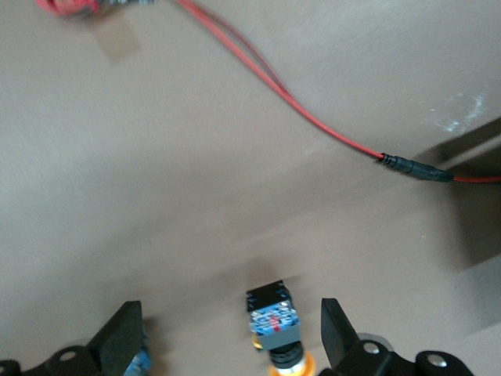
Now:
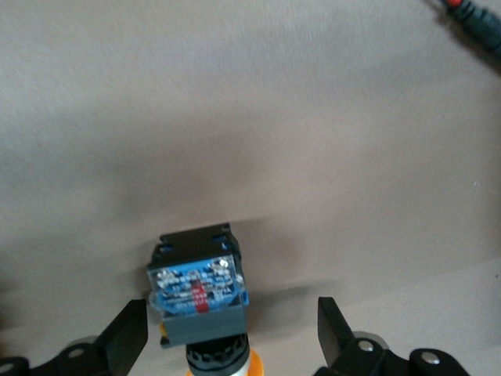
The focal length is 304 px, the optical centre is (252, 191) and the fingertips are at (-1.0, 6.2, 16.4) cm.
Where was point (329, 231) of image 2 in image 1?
[339, 276]
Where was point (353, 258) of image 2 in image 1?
[358, 290]
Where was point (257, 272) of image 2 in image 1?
[302, 305]
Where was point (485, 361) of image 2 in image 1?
[469, 344]
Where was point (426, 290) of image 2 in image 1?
[411, 302]
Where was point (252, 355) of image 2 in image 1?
[306, 352]
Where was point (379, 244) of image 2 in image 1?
[372, 279]
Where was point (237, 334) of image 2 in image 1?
[296, 341]
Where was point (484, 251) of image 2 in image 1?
[442, 274]
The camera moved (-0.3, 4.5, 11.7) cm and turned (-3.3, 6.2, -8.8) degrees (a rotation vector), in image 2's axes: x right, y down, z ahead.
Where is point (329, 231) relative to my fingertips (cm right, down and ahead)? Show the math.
Match in image 1: (339, 276)
Lens distortion: small
Corrected for the turn = (339, 276) rotated by (3.3, -6.2, 8.8) degrees = (291, 265)
Parallax in x = 291 − 329 = -38 px
Pixels from centre = 291 − 252 = 39 px
Depth = (focal length × move right − pixels from centre × move ahead) / parallax = (304 × (-0.3) − 39 × 11.7) / (-38) = (-91.2 − 456.3) / (-38) = -547.5 / (-38) = 14.4 cm
Right of the camera = (x − centre x) × depth / focal length = (329 − 252) × 14.4 / 304 = 3.6 cm
Down from the camera = (y − centre y) × depth / focal length = (231 − 191) × 14.4 / 304 = 1.9 cm
From the fingertips = (right, down, depth) − fingertips = (3.6, 1.9, 14.4) − (-1.0, 6.2, 16.4) = (4.6, -4.3, -2.0) cm
Between the fingers? no
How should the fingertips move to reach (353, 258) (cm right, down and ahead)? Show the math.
Match in image 1: (358, 290)
Lens distortion: small
Corrected for the turn = (358, 290) rotated by (3.3, -6.2, 8.8) degrees = (307, 280)
Parallax in x = 307 − 353 = -46 px
Pixels from centre = 307 − 252 = 55 px
Depth = (focal length × move right − pixels from centre × move ahead) / parallax = (304 × (-0.3) − 55 × 11.7) / (-46) = (-91.2 − 643.5) / (-46) = -734.7 / (-46) = 16.0 cm
Right of the camera = (x − centre x) × depth / focal length = (353 − 252) × 16.0 / 304 = 5.3 cm
Down from the camera = (y − centre y) × depth / focal length = (258 − 191) × 16.0 / 304 = 3.5 cm
From the fingertips = (right, down, depth) − fingertips = (5.3, 3.5, 16.0) − (-1.0, 6.2, 16.4) = (6.3, -2.7, -0.4) cm
Between the fingers? no
